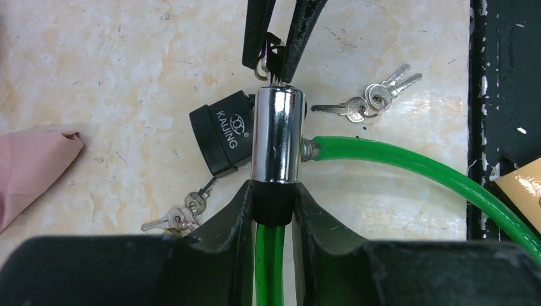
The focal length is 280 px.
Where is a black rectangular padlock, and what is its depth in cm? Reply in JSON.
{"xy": [222, 120], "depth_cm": 21.0}
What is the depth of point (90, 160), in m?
0.26
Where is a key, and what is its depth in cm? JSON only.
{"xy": [196, 197], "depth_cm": 23.1}
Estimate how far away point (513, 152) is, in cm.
18.6
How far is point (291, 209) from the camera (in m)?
0.12
